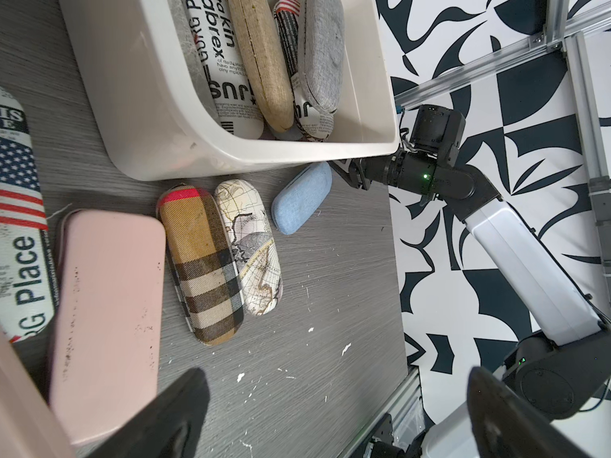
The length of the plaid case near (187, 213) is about 157 mm.
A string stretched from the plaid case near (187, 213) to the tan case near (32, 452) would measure 175 mm.
